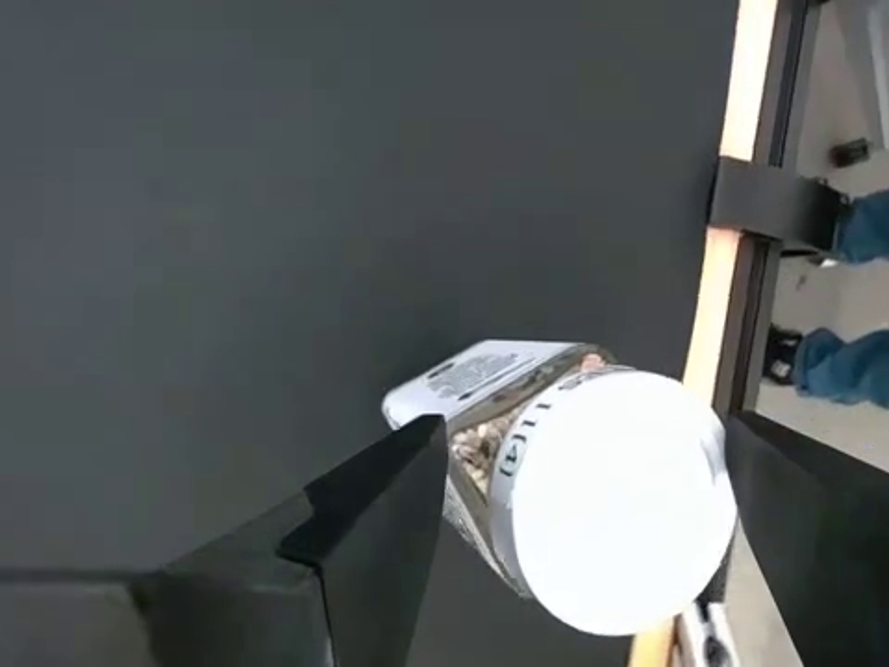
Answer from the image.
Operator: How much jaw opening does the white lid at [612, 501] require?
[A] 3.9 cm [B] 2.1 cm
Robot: A
